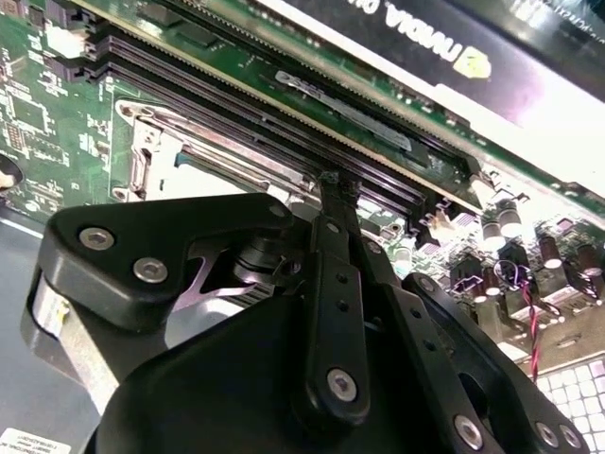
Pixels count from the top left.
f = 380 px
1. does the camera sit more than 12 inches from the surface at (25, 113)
no
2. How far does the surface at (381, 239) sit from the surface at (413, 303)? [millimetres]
84 millimetres
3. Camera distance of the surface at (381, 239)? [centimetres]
17.8 centimetres
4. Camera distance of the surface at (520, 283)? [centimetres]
15.3 centimetres
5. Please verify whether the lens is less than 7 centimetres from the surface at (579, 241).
no
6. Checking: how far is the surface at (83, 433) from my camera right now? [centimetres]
18.4 centimetres
